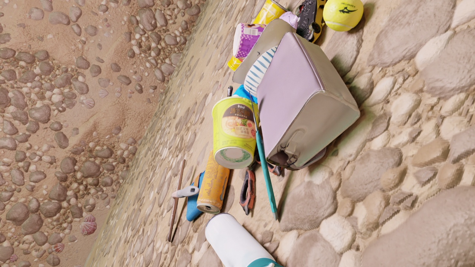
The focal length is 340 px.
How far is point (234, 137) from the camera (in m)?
0.657
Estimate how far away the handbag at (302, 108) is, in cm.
55.7
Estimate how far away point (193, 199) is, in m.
0.859
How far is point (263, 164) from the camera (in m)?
0.559
